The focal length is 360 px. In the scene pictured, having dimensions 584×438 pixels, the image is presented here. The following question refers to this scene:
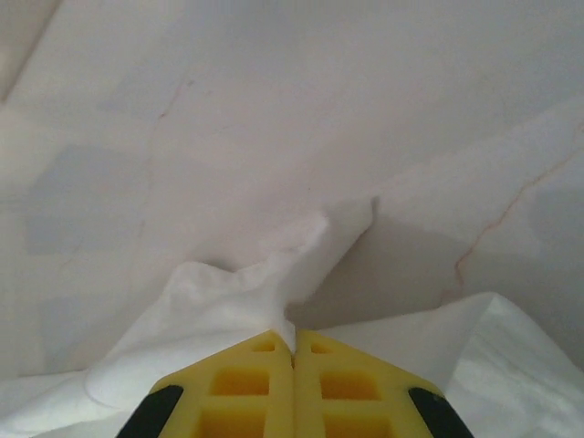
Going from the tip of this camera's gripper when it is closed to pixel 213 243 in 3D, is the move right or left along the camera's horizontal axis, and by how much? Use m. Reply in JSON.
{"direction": "left", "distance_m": 0.058}

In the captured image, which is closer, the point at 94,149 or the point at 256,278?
the point at 256,278

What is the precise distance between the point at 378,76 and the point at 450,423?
17.2 centimetres

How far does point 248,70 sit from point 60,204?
0.31 metres

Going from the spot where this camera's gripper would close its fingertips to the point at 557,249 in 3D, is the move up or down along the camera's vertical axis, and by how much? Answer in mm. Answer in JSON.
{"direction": "up", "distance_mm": 21}

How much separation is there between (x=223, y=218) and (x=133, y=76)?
0.576 ft

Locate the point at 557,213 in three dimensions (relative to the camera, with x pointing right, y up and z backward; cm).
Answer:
(10.8, 0.2, -14.3)

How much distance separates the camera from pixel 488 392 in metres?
0.15

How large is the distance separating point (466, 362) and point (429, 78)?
0.13 meters

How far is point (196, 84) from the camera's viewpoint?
27.4 cm

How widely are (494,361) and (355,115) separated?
13.4 centimetres

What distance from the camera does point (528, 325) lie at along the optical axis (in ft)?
0.46

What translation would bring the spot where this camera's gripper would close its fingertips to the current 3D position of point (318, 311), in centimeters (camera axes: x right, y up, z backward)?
(1.5, -2.1, -11.7)

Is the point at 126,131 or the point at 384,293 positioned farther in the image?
the point at 126,131

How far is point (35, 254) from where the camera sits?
1.545ft

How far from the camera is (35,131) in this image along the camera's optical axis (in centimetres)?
46.6

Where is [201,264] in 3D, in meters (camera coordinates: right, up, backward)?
(-0.065, -0.033, -0.263)

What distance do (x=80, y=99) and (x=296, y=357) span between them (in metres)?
0.42

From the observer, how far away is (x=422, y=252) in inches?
6.91

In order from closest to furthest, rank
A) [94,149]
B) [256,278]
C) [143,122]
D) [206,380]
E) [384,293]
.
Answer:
1. [206,380]
2. [384,293]
3. [256,278]
4. [143,122]
5. [94,149]

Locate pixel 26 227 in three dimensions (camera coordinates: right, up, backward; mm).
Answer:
(-362, -12, -488)

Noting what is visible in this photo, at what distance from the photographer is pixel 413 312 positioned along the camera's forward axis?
0.18 metres

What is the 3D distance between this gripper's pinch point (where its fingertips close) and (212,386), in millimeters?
33

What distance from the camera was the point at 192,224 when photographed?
27.8 centimetres

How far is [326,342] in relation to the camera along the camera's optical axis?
0.269 feet

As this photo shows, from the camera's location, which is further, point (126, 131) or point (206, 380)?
point (126, 131)

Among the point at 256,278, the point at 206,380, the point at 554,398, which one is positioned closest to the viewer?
the point at 206,380
